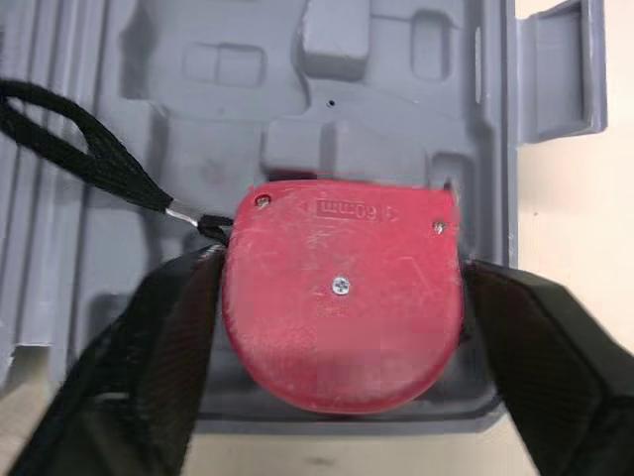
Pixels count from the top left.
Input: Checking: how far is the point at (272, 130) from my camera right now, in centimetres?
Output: 11.3cm.
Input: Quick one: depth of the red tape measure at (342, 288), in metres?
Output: 0.092m.
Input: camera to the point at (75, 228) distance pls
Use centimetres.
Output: 9.8cm.
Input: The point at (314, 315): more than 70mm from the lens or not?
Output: Yes.
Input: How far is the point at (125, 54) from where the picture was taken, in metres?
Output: 0.107m.
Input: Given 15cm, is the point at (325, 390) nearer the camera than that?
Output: Yes.
